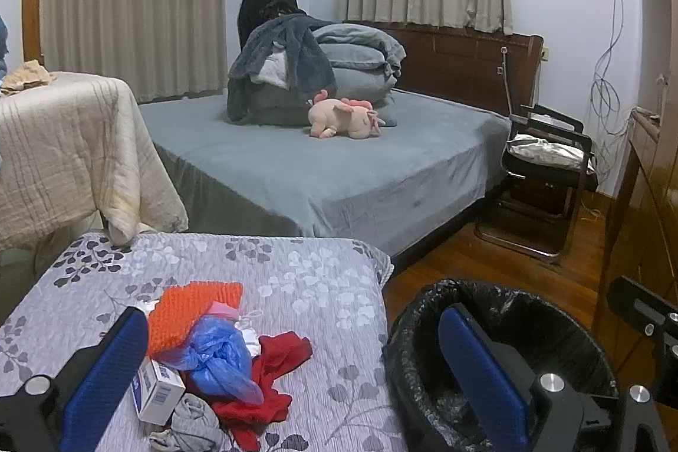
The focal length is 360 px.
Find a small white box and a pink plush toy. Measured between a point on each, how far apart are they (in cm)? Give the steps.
Small white box: at (157, 386), depth ≈ 29.0 cm
Pink plush toy: at (331, 117), depth ≈ 142.2 cm
Offset in the image plane ≈ 59.1 cm
Depth offset = 142.2 − 29.0 = 113.2 cm
Straight-line distance = √(offset in the image plane² + depth offset²) = √(59.1² + 113.2²) = 127.7 cm
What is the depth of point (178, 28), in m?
2.42
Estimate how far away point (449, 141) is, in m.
1.45
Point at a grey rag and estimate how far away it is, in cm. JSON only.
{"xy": [193, 431], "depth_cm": 28.3}
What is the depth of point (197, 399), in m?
0.32
